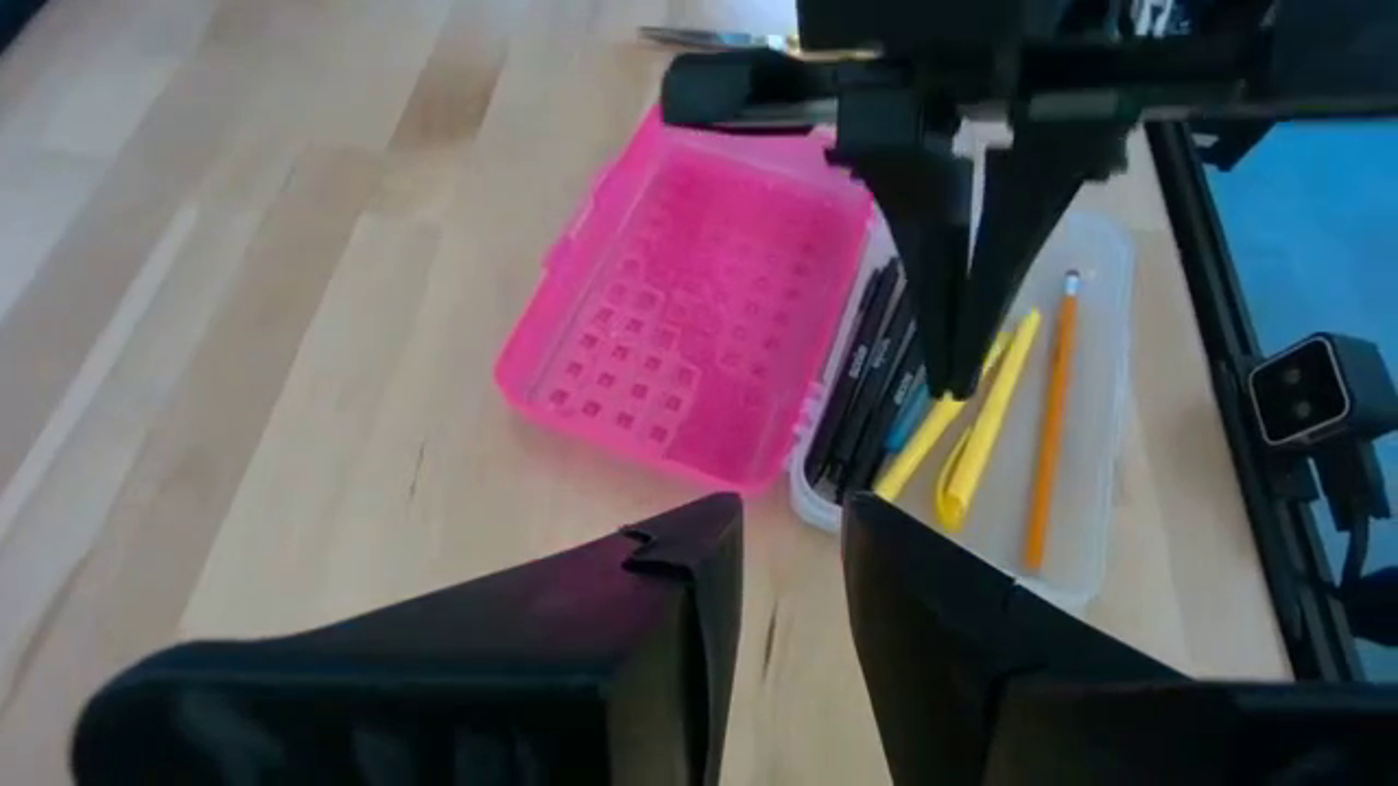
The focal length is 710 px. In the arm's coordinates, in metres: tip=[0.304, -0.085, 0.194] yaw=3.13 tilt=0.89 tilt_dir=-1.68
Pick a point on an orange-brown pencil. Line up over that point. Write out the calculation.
Orange-brown pencil: at (1051, 415)
Where the gripper would land: (675, 695)
Gap right in the image ≈ 0.178 m
Gap up in the image ≈ 0.127 m
Image right, in the arm's axes = (cos(yaw), sin(yaw)) = (cos(3.13), sin(3.13)) = (-1.000, 0.012)
Image up, in the arm's axes = (-sin(yaw), cos(yaw)) = (-0.012, -1.000)
Move = gap right × image right + gap up × image up = 0.178 × (-1.000, 0.012) + 0.127 × (-0.012, -1.000) = (-0.180, -0.125) m
New position = tip + move = (0.304, -0.085) + (-0.180, -0.125) = (0.124, -0.210) m
Length of the move = √((-0.180)² + (-0.125)²) = 0.219 m
Lined up before moving (within 0.02 m)? 0.219 ≥ 0.02, so no
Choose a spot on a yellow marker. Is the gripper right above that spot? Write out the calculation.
Yellow marker: at (986, 415)
Where the gripper would land: (675, 695)
Gap right in the image ≈ 0.139 m
Gap up in the image ≈ 0.121 m
Image right, in the arm's axes = (cos(yaw), sin(yaw)) = (cos(3.13), sin(3.13)) = (-1.000, 0.012)
Image up, in the arm's axes = (-sin(yaw), cos(yaw)) = (-0.012, -1.000)
Move = gap right × image right + gap up × image up = 0.139 × (-1.000, 0.012) + 0.121 × (-0.012, -1.000) = (-0.140, -0.119) m
New position = tip + move = (0.304, -0.085) + (-0.140, -0.119) = (0.164, -0.204) m
Length of the move = √((-0.140)² + (-0.119)²) = 0.184 m
Lined up (within 0.02 m)? 0.184 ≥ 0.02, so no
